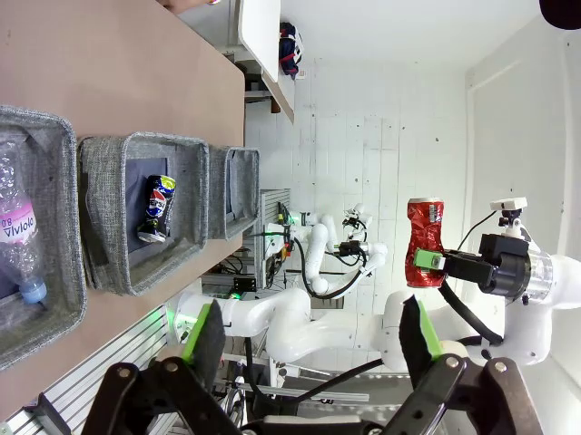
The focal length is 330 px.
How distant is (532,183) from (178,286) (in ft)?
7.817

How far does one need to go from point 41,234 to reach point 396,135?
11.218 ft

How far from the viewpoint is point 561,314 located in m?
1.518

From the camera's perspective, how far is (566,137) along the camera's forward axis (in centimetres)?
145.8

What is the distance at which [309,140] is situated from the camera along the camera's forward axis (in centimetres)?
346.2

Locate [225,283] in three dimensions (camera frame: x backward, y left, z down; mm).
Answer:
(-2103, 453, 399)

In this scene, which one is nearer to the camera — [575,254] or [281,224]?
[575,254]

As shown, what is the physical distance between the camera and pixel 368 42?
2650 mm

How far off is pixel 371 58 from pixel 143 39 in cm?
312.4

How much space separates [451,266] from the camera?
39.9 cm

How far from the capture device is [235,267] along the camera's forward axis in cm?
239.6

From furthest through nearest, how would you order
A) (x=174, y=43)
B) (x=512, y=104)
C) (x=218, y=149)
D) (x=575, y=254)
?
(x=512, y=104) → (x=575, y=254) → (x=218, y=149) → (x=174, y=43)

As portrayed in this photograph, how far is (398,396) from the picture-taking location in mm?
3319

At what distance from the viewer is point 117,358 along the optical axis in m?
0.646

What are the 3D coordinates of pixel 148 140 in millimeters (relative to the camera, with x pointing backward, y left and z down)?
(-487, 237, -132)

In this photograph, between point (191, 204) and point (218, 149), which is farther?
point (218, 149)

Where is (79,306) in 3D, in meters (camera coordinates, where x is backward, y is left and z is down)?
(-0.303, 0.239, 0.094)

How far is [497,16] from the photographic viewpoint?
1.684m

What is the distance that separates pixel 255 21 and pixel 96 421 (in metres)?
1.344

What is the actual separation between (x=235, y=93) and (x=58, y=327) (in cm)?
88.1

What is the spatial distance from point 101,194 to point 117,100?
0.600 ft

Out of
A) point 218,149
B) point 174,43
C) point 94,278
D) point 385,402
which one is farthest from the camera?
point 385,402
